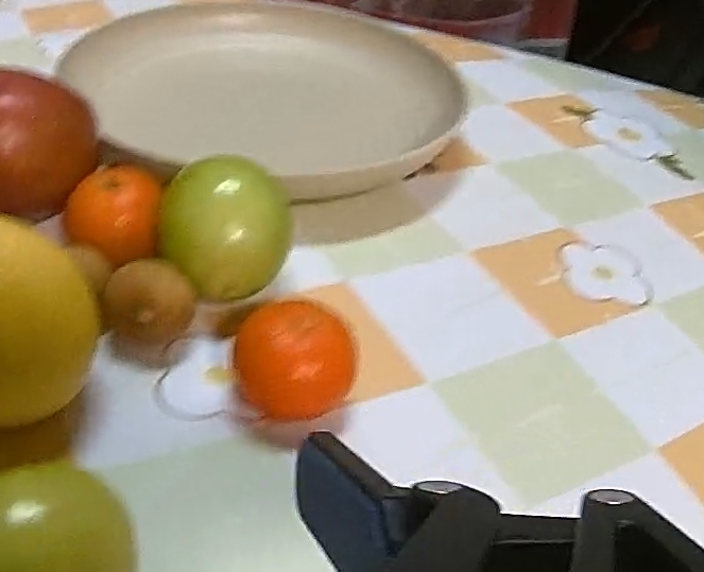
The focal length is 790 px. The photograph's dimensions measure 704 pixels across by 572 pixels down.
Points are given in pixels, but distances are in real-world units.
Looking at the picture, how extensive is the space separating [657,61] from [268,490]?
51.48 inches

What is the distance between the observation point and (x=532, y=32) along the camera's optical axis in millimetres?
1317

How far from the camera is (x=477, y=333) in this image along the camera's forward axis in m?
0.278

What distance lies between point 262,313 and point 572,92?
12.16 inches

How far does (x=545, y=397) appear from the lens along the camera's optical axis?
256 mm

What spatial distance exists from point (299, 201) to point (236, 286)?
0.083m

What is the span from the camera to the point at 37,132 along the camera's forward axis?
0.261 meters

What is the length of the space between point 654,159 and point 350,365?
0.257 metres

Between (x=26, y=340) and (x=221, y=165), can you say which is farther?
(x=221, y=165)

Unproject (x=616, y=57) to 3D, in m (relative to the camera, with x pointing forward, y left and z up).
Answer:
(1.376, -0.511, 0.404)

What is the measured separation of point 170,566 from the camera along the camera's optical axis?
0.192 metres

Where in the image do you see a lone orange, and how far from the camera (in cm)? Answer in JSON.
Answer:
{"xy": [294, 360], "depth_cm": 22.3}

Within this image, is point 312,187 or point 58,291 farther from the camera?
point 312,187

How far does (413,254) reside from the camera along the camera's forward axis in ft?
1.016

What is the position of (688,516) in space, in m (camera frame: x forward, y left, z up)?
(0.224, -0.108, -0.069)

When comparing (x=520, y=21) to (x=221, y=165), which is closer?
(x=221, y=165)

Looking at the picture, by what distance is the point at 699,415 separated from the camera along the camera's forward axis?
0.258 metres

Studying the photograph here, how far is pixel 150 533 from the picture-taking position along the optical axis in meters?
0.198
